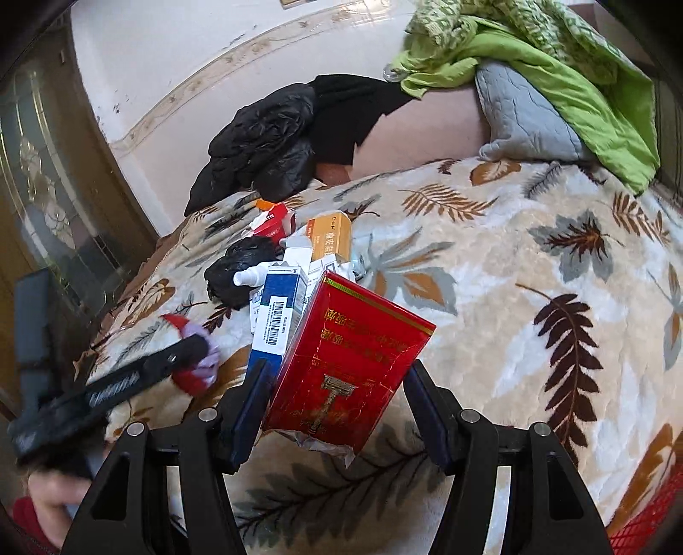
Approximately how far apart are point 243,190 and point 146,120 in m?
0.749

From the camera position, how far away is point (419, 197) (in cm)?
39.7

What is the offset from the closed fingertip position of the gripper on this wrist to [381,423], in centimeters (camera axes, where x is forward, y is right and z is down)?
(2.8, 2.9, 4.9)

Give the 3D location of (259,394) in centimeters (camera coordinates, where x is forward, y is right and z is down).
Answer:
(9.3, -3.0, 3.9)

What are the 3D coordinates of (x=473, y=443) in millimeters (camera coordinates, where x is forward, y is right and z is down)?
(58, 38, 42)

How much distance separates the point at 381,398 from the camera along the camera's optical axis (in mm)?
110

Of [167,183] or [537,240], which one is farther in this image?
[167,183]

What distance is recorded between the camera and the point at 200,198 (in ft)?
2.331

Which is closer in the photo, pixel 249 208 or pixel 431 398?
pixel 431 398

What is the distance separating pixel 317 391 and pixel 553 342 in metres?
0.176

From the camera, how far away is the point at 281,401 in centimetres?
10.6

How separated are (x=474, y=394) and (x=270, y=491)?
15.3cm

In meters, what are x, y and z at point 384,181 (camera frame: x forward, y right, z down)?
(0.504, 0.099, -0.235)

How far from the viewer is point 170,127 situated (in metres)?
0.768

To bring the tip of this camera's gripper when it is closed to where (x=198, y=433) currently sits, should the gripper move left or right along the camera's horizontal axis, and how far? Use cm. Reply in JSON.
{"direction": "left", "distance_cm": 4.2}

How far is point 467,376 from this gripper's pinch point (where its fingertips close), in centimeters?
9.7

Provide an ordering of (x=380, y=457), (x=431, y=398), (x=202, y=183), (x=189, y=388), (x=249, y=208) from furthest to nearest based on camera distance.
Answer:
(x=202, y=183) > (x=249, y=208) > (x=189, y=388) > (x=380, y=457) > (x=431, y=398)

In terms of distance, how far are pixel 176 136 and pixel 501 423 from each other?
127.5cm

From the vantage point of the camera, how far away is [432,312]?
218 millimetres

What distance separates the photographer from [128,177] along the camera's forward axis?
2.757 ft

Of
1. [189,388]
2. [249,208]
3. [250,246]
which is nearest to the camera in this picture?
[189,388]

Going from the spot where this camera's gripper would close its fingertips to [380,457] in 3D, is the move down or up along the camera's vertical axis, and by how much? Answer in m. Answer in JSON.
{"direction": "down", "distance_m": 0.065}

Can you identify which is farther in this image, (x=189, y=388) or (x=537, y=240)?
(x=537, y=240)

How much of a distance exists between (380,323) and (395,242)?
0.744 ft

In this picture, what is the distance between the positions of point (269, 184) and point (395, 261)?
0.458 meters

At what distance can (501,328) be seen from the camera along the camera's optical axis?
0.178m

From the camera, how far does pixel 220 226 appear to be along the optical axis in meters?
0.599
